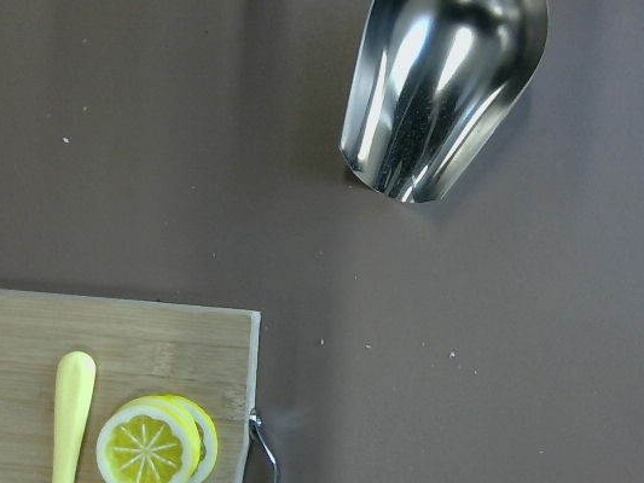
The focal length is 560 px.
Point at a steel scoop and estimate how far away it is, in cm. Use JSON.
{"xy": [442, 67], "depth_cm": 31.9}
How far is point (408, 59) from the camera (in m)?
0.318
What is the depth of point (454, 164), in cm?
32.0
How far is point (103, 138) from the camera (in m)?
0.355
